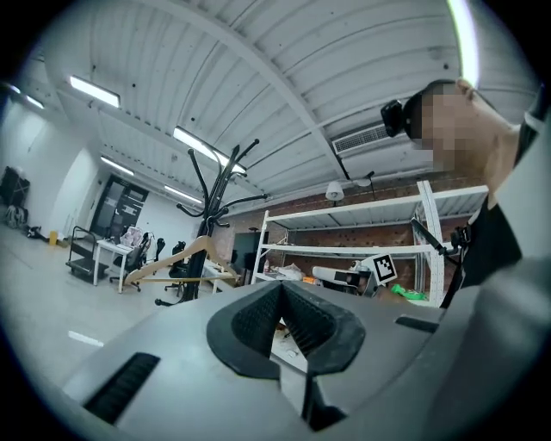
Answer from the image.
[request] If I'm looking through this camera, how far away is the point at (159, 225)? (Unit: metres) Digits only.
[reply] 3.98
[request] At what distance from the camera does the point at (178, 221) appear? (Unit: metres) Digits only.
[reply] 4.51
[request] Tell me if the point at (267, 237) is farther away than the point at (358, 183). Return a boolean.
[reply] true
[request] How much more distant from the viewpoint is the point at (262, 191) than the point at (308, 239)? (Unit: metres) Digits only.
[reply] 1.19
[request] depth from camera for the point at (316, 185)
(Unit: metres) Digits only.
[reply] 2.46
